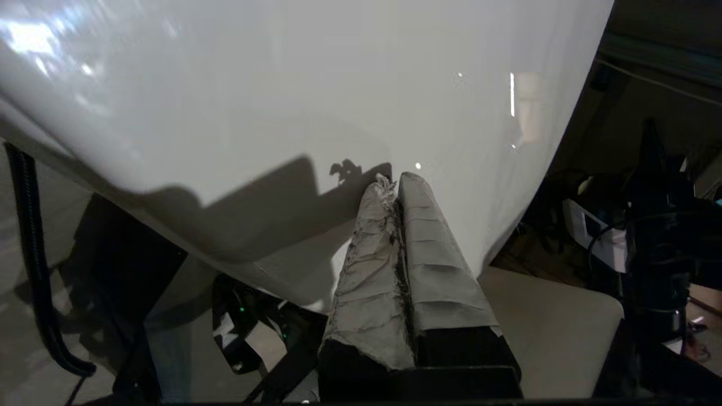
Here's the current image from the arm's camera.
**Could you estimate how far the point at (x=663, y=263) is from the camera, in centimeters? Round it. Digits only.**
45

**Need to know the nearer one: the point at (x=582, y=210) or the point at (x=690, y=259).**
point at (x=690, y=259)

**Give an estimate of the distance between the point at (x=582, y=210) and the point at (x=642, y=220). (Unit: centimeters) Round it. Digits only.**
7

